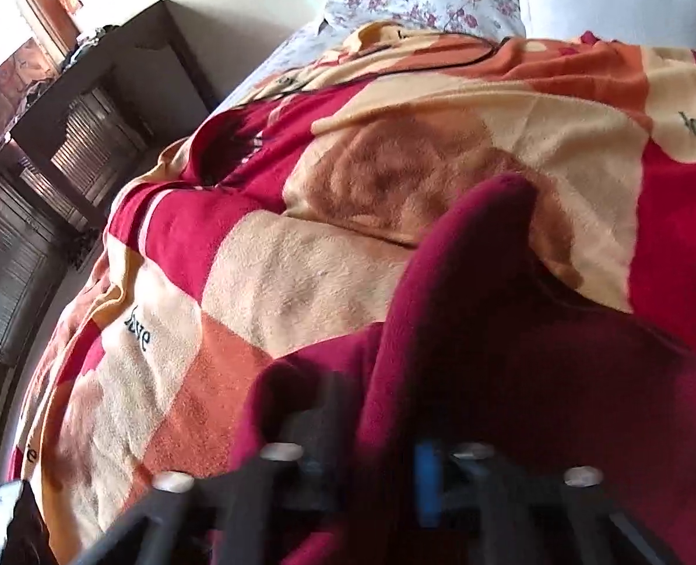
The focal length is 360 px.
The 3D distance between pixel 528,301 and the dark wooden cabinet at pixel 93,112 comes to 2408 mm.
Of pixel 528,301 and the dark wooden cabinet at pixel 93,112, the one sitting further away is the dark wooden cabinet at pixel 93,112.
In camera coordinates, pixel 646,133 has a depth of 186 mm.
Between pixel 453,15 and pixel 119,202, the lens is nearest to pixel 119,202.
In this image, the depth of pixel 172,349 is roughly 240 mm.
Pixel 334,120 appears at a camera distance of 253 mm.
